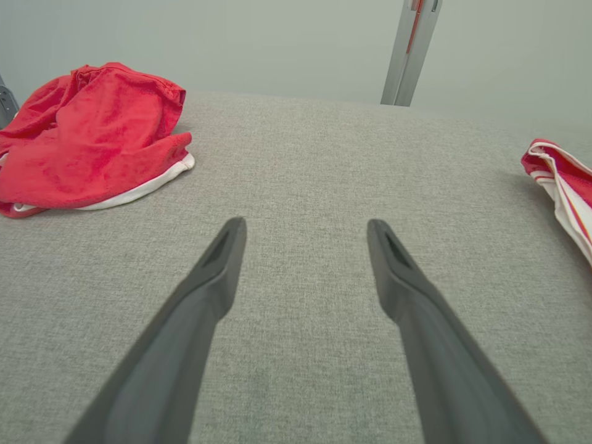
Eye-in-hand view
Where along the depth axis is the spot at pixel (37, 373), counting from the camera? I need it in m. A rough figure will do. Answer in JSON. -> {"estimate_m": 0.15}
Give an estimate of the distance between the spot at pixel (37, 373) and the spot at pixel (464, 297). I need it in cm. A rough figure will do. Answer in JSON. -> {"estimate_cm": 25}
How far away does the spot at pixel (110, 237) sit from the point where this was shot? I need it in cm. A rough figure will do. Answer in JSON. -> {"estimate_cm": 21}
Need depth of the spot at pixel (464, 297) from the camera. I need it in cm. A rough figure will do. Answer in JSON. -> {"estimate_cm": 19}
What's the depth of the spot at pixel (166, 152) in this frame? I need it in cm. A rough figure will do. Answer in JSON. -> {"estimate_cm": 24}
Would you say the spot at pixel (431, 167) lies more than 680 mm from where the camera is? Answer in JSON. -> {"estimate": false}
